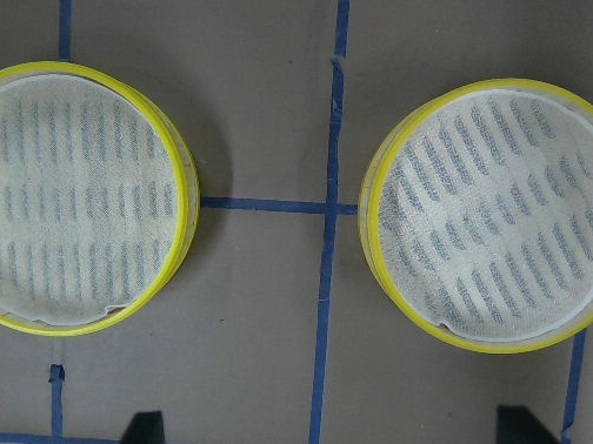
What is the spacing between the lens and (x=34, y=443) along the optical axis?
51.7 cm

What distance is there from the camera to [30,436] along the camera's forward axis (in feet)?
1.694

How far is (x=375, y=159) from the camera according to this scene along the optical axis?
0.464 m

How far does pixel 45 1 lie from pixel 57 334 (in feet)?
0.948

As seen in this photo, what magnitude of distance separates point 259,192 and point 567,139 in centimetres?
26.6

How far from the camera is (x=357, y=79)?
19.08 inches

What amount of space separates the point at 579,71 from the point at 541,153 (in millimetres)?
87

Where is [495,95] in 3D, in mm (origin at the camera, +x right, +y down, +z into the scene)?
(166, -105, 458)

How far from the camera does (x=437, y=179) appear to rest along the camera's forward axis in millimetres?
470

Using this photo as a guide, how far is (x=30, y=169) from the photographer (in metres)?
0.463

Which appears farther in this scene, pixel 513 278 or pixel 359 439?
pixel 359 439

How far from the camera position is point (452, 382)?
0.512 meters

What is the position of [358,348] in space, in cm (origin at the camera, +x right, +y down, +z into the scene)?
(5.7, 11.7, 50.9)

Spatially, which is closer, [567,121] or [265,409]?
[567,121]

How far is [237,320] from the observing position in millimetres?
505

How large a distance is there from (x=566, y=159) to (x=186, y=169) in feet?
1.048

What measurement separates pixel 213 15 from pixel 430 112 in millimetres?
206

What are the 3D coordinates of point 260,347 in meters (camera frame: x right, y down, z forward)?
(-0.033, 0.116, 0.507)

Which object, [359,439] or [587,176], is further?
[359,439]

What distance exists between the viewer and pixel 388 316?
1.661ft
